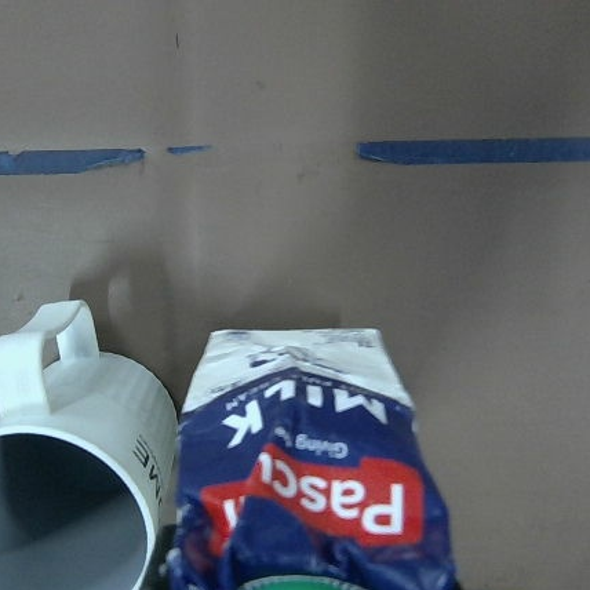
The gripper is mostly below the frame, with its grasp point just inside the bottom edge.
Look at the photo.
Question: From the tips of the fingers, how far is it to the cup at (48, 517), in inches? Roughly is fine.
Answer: 7 inches

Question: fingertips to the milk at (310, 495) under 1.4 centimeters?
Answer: No

